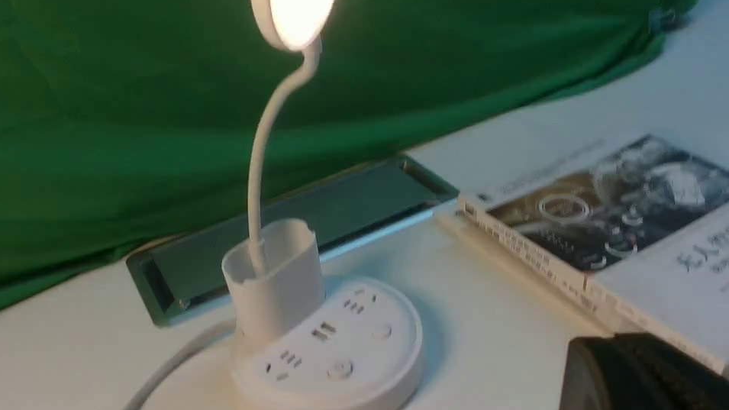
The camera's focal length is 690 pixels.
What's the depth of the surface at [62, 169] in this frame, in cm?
Looks like 55.8 cm.
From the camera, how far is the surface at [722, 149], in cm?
Maybe 63.8 cm.
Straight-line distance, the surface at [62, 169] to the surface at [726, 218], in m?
Around 0.507 m.
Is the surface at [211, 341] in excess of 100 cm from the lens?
No
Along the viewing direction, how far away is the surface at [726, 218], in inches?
19.6 in, roughly.
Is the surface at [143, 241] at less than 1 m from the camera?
Yes
